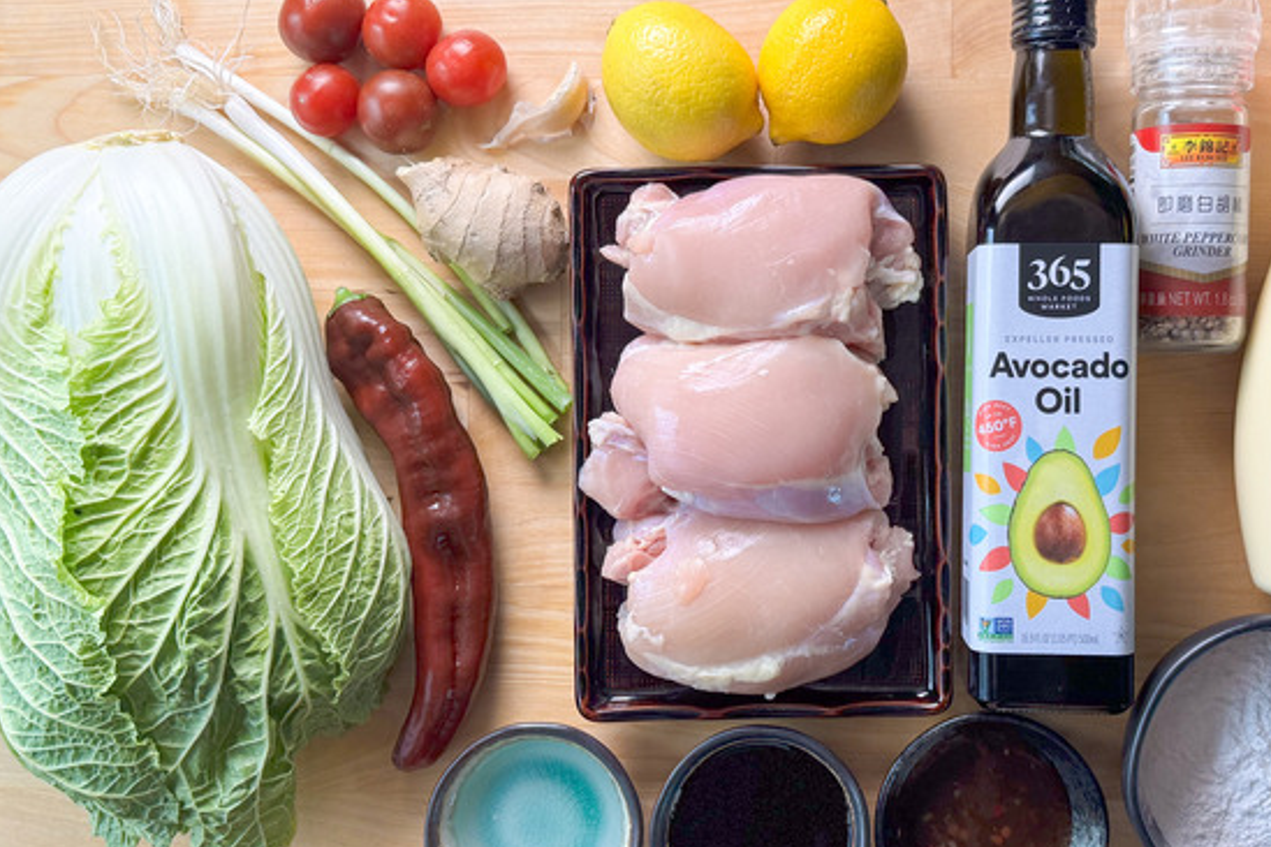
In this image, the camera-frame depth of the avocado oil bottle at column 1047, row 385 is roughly 47.1 cm.
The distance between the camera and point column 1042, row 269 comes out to 46.3 cm.
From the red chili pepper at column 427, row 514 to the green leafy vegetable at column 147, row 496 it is 9.9 cm.
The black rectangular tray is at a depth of 51.2 cm.
